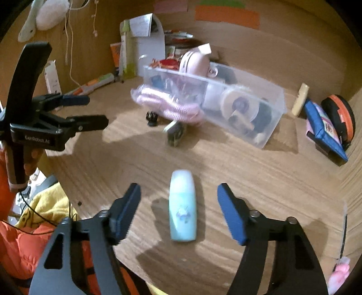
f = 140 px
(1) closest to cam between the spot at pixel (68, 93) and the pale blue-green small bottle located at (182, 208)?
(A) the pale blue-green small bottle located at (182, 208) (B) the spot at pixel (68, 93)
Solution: (A)
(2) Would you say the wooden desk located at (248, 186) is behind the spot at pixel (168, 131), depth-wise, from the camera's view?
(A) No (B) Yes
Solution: (A)
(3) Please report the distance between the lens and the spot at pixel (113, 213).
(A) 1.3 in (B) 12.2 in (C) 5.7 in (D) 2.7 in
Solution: (D)
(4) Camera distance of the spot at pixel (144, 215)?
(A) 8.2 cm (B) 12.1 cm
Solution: (B)
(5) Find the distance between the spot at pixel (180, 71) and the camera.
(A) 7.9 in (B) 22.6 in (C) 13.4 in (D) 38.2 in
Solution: (A)
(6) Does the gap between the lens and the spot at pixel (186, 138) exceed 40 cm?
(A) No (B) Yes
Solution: (A)
